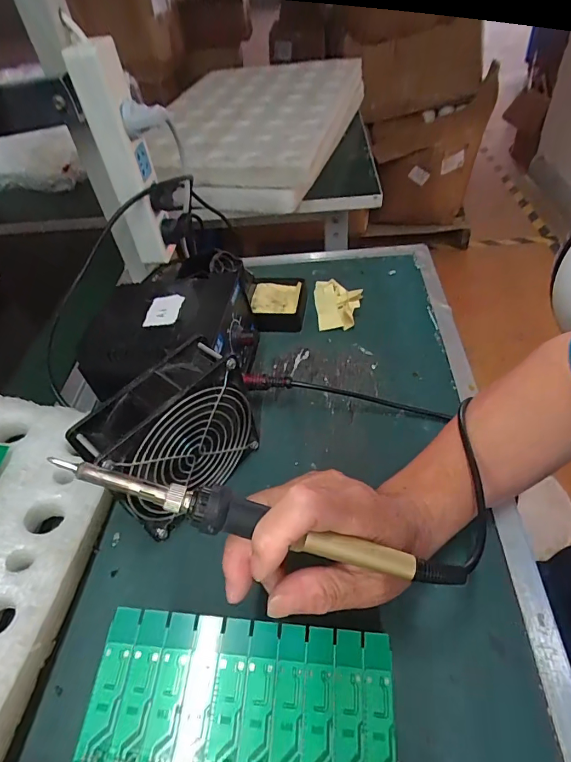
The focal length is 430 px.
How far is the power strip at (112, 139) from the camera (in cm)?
48.1
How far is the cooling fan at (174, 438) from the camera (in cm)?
33.0
